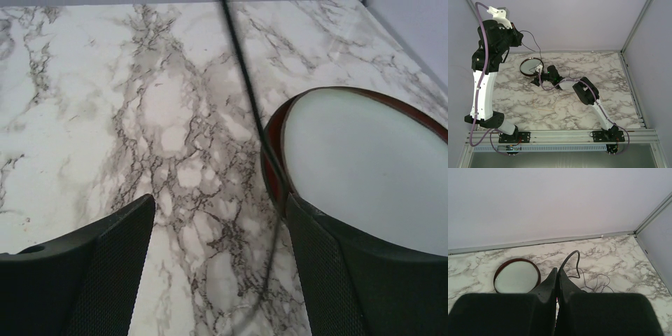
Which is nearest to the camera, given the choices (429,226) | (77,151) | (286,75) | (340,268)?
(340,268)

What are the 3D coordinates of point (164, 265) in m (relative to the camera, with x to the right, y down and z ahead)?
(-0.045, 0.070, 0.200)

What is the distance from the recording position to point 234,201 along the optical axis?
23.4 cm

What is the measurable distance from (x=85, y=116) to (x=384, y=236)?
28.4 centimetres

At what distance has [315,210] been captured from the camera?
12.1 cm

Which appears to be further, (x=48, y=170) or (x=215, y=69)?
(x=215, y=69)

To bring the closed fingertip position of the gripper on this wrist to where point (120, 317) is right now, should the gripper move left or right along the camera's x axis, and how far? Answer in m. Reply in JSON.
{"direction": "left", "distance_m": 0.034}

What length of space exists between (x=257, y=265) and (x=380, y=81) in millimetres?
288

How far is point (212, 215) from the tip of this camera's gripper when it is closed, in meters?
0.079

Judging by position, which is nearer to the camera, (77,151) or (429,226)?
(429,226)

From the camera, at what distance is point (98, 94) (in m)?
0.284

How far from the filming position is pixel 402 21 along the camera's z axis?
436mm

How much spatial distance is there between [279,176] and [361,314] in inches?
6.05

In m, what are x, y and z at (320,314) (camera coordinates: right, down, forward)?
(0.035, 0.054, 0.102)

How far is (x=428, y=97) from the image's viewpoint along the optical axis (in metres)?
0.339

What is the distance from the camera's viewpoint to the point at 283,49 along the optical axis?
360mm

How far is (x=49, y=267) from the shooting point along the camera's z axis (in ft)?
0.201

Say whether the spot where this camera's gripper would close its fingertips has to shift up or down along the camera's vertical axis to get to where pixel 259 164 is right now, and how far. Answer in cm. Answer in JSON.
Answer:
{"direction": "up", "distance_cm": 2.2}

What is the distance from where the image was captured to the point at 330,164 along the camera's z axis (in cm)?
23.8

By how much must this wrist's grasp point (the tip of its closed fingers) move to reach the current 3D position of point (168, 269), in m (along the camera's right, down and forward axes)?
(-0.035, 0.055, 0.050)

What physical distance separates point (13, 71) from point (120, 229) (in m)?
0.293

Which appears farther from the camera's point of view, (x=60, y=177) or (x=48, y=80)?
(x=48, y=80)

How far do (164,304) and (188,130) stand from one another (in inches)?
6.05

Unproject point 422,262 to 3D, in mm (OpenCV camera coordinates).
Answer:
(37, 17, 51)

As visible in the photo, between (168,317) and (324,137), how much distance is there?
0.640 feet

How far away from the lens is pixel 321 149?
0.245 metres

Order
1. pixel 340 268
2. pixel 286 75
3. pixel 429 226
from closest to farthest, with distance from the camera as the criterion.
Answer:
pixel 340 268 → pixel 429 226 → pixel 286 75
